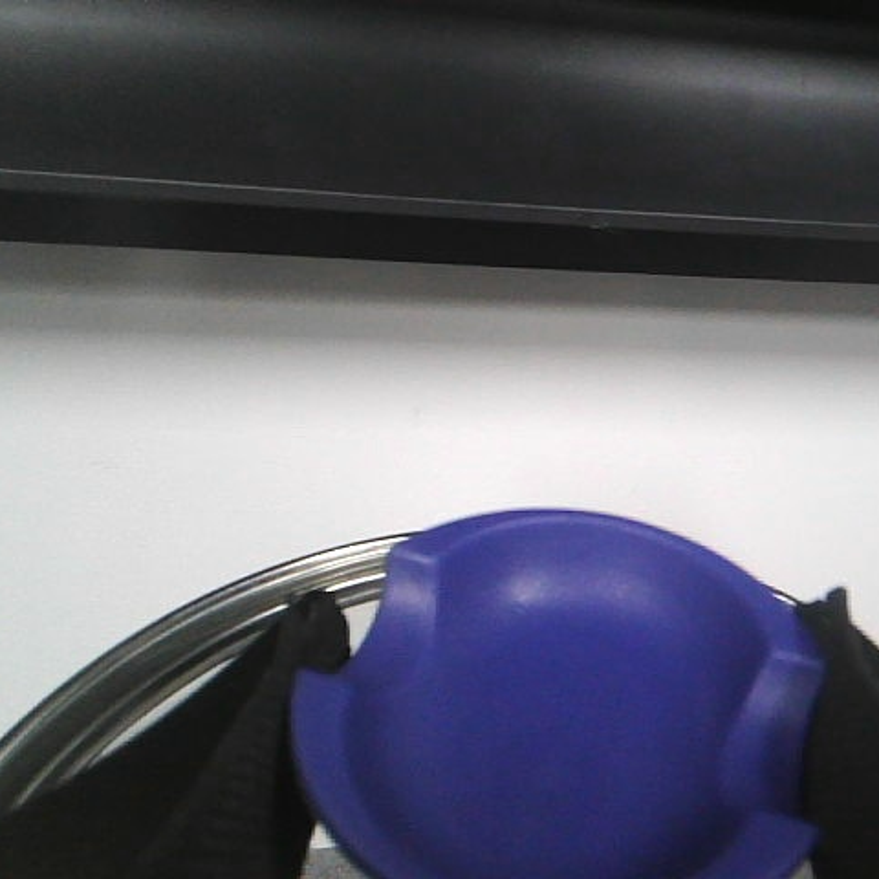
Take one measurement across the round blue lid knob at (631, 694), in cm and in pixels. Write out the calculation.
Real size: about 5.7 cm
Opposite edges: (295, 694), (813, 694)
Apparent size = 813 - 295 = 518 px
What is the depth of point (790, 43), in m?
0.352
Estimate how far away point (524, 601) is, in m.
0.118
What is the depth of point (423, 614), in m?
0.110
